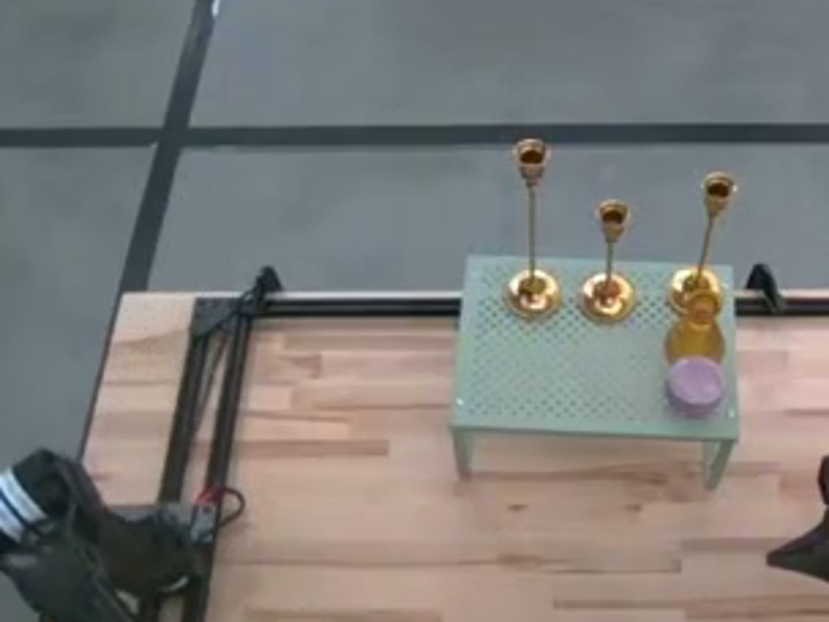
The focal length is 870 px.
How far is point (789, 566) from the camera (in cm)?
88.3
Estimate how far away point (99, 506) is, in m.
0.684
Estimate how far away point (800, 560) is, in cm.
87.7
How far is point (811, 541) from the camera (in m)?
0.882
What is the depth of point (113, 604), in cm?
63.7
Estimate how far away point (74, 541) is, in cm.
63.5
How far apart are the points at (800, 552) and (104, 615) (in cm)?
64.4
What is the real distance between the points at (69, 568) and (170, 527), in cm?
31.4
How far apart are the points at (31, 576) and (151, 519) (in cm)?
29.7
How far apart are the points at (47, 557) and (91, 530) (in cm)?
4.3
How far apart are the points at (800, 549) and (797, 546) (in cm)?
0.9
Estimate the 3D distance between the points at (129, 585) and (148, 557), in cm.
3.2
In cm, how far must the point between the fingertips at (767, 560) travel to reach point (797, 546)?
3.3
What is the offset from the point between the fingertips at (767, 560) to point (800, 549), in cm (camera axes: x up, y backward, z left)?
1.2, 0.4, -3.3
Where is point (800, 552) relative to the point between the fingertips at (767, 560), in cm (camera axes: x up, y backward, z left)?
0.8, -0.4, -3.5
